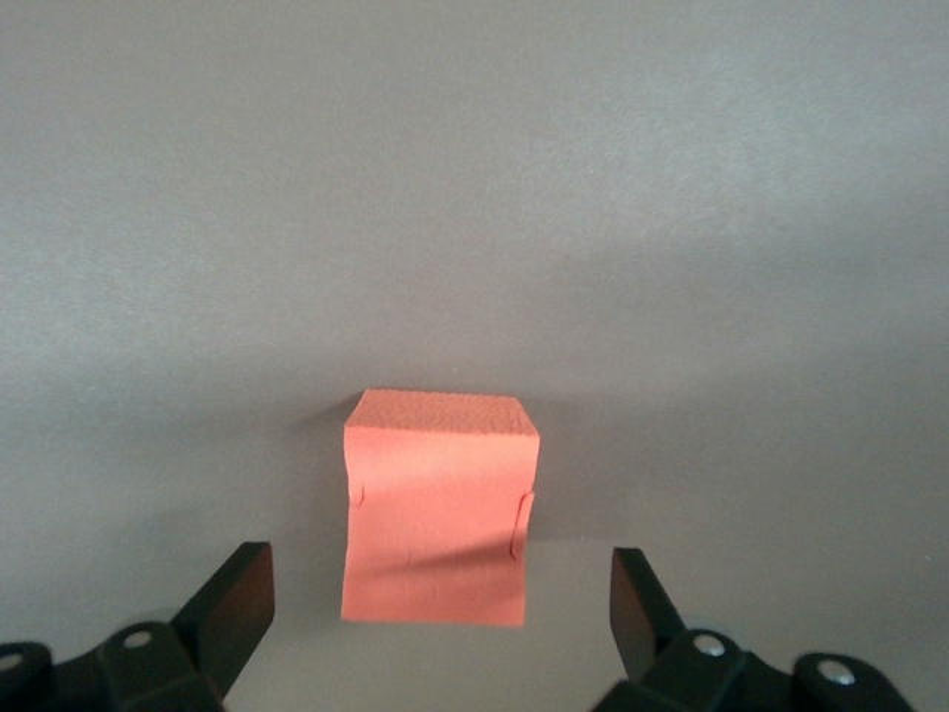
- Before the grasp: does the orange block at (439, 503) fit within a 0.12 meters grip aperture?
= Yep
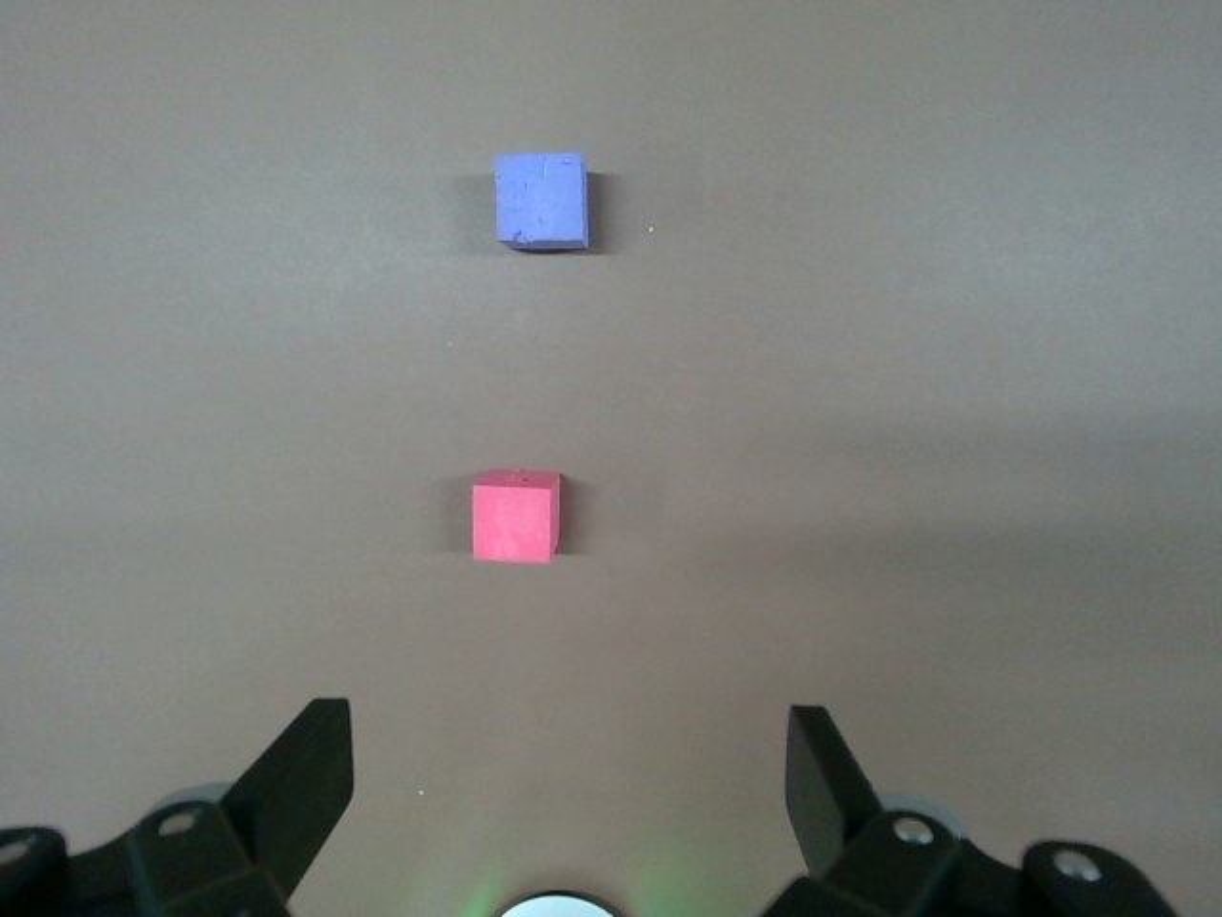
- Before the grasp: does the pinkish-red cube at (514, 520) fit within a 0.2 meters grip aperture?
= Yep
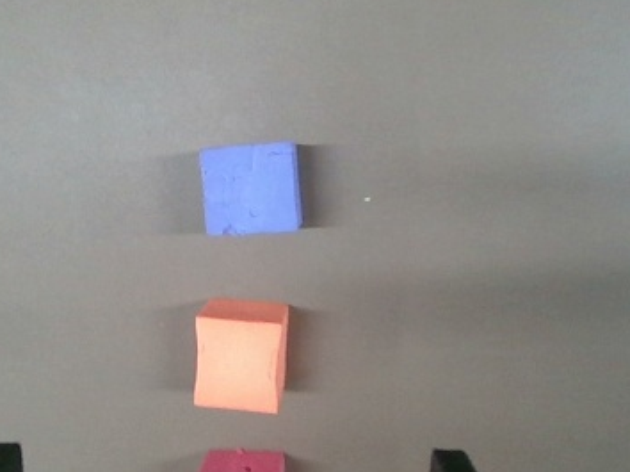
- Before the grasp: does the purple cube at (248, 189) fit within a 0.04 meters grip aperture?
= Nope
